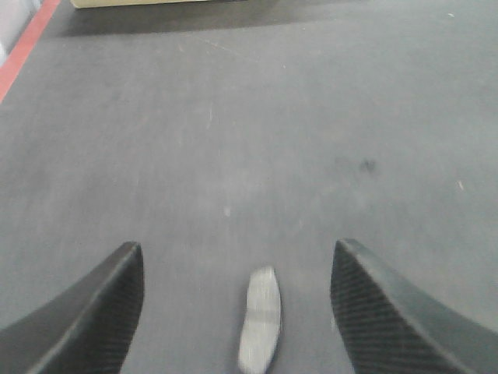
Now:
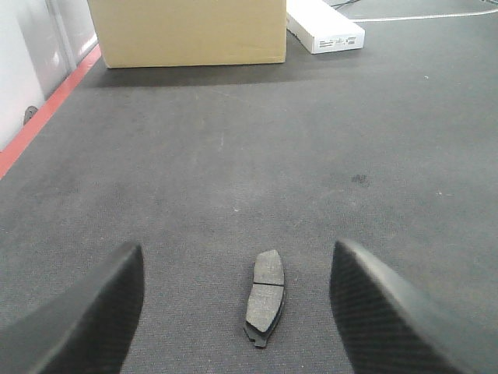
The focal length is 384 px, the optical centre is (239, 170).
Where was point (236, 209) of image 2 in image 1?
[227, 211]
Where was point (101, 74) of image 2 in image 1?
[68, 17]
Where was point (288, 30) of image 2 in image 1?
out of view
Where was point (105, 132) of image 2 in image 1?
[76, 102]
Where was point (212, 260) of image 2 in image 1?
[200, 281]
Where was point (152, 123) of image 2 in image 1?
[130, 88]
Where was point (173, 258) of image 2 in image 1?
[157, 278]
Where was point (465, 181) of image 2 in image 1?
[490, 167]
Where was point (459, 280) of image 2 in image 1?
[477, 306]
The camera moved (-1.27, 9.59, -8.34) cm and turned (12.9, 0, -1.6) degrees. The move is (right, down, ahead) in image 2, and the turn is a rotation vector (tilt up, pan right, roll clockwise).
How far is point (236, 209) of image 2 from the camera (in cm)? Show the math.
In image 1: (227, 211)
Lens distortion: small
Without the rotation = (227, 211) rotated by (-12.9, 0, 1.6) degrees = (224, 302)
Parallax in y = 302 − 209 = 93 px
Pixels from centre = 302 − 170 = 132 px
Depth = (focal length × move down − pixels from centre × move ahead) ÷ parallax = (384 × 9.59 − 132 × (-8.34)) ÷ 93 = (3682.56 − (-1100.88)) ÷ 93 = 4783.44 ÷ 93 = 51.4 cm
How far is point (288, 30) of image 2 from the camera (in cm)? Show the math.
In image 1: out of view, so can't triangulate
Depth by eye ≈ 117.5 cm
